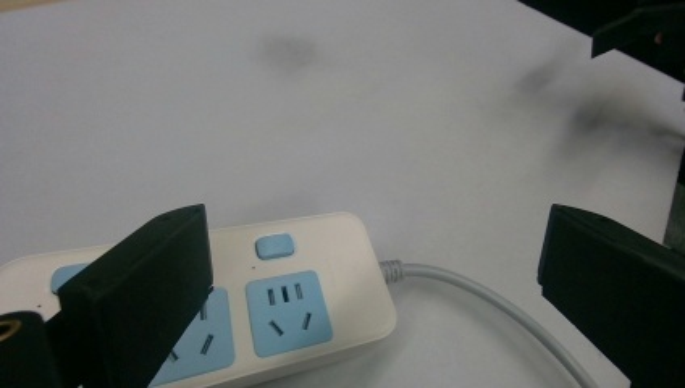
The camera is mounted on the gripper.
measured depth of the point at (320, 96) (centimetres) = 29.9
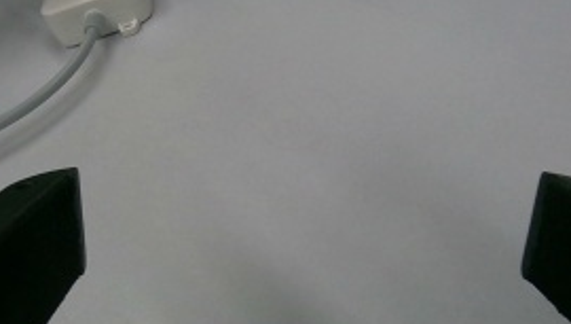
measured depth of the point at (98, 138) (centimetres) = 24.7
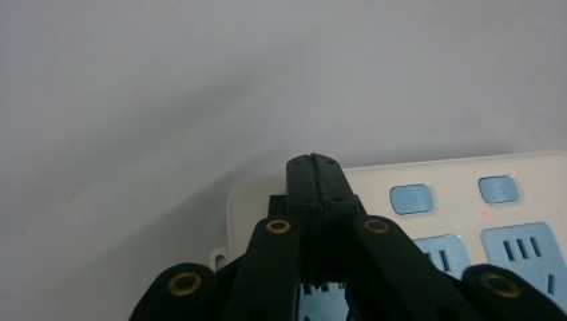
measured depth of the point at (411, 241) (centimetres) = 6.6
